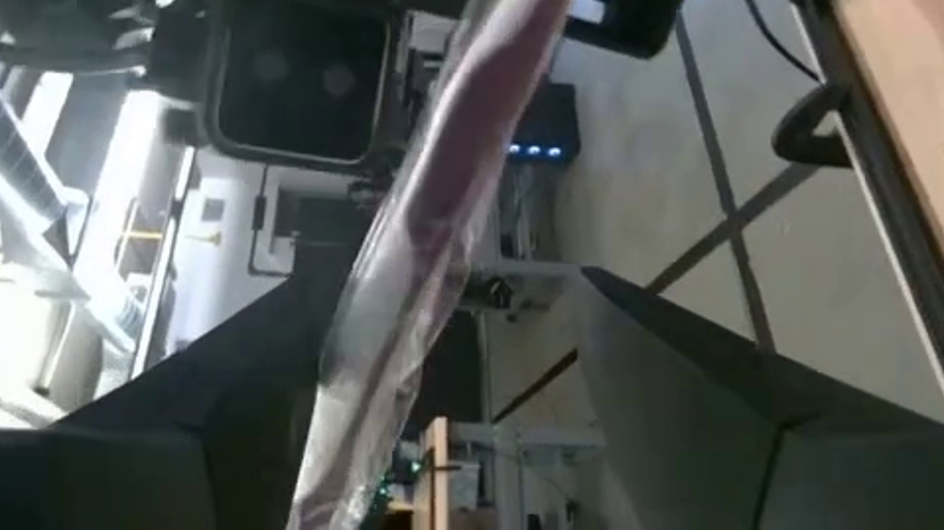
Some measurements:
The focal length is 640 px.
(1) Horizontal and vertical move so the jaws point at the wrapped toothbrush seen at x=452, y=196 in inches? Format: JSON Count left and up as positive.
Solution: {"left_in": 0.1, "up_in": 1.0}
